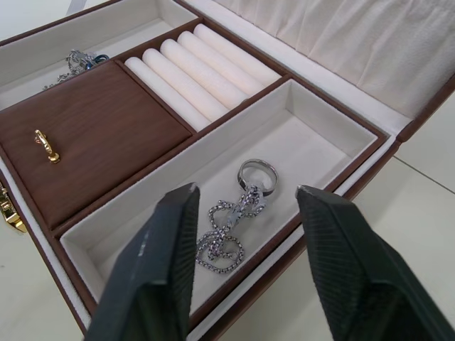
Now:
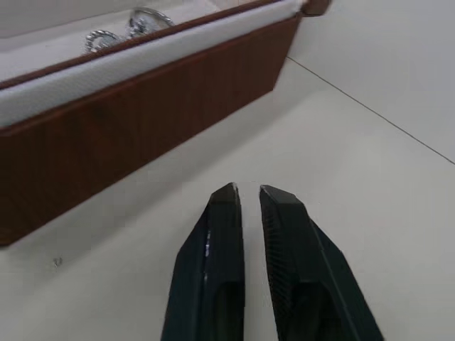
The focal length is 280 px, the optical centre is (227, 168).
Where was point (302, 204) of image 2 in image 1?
on the gripper
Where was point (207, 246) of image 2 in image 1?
on the gripper
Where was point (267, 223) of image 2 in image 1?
on the gripper
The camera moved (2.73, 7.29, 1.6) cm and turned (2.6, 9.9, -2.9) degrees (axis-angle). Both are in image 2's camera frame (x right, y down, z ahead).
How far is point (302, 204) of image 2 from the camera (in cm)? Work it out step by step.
Same point in image 1: it moves with the camera, so can't triangulate
Estimated depth ≈ 7.7 cm
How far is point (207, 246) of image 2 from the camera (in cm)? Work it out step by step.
Same point in image 1: it moves with the camera, so can't triangulate
Estimated depth ≈ 6.5 cm
